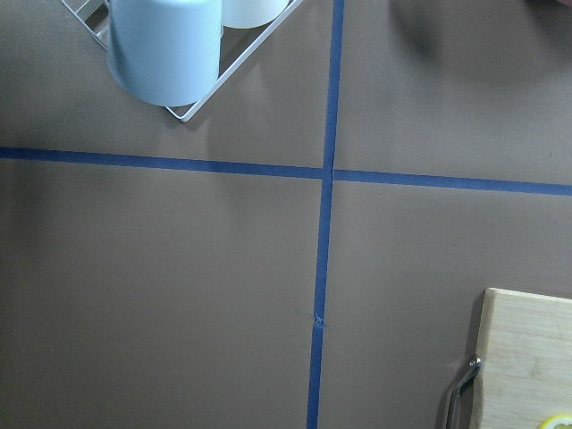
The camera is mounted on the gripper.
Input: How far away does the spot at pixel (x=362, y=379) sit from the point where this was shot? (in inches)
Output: Around 14.9 in
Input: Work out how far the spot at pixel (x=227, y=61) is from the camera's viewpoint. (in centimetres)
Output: Around 37.3 cm
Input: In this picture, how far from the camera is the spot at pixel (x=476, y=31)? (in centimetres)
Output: Around 38.1 cm
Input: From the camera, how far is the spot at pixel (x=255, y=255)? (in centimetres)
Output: Around 37.6 cm
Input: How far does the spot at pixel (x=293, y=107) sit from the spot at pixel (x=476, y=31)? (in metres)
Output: Around 0.183 m
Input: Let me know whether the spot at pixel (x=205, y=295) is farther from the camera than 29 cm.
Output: Yes
